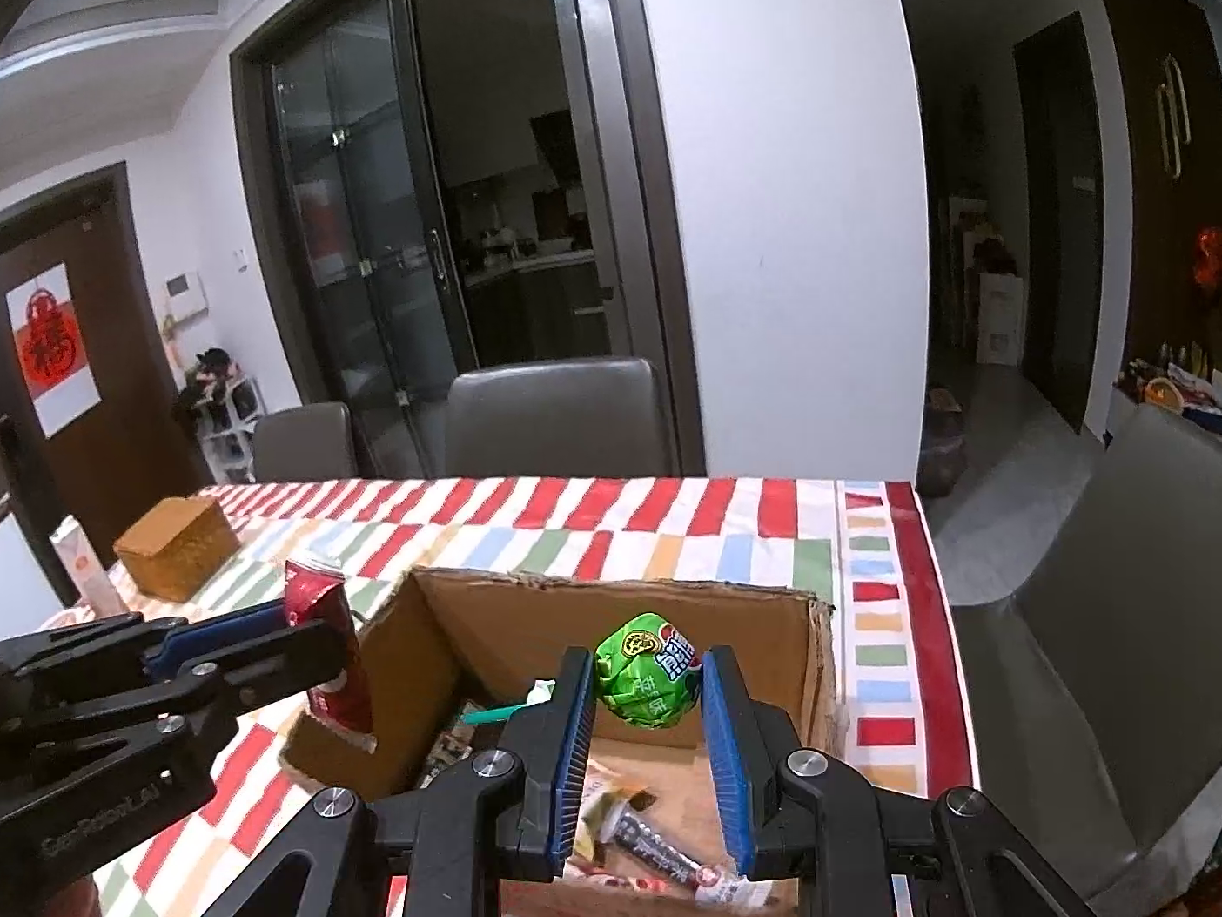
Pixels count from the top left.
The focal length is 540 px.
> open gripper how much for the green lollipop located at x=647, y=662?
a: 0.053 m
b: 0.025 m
b
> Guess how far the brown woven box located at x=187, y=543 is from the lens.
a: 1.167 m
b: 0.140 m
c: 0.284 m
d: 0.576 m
d
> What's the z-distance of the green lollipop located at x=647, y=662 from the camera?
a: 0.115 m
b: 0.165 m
a
